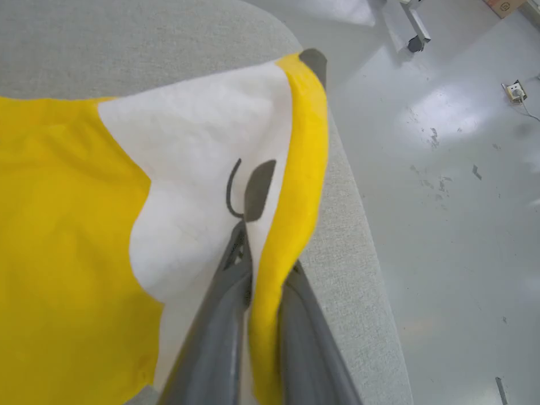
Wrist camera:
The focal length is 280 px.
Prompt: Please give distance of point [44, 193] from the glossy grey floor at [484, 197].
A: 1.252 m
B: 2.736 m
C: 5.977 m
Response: A

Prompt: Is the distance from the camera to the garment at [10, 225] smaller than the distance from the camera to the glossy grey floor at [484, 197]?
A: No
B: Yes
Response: B

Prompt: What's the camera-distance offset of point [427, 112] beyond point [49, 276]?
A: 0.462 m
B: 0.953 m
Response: B

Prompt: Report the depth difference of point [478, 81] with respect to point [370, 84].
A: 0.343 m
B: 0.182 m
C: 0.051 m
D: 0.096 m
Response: A

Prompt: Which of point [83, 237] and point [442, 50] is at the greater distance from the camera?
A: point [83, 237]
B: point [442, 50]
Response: B

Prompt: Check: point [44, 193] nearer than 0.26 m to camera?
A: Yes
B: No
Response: A

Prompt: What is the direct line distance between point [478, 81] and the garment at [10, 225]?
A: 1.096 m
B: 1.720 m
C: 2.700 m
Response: B

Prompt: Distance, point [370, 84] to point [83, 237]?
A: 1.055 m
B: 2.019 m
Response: A

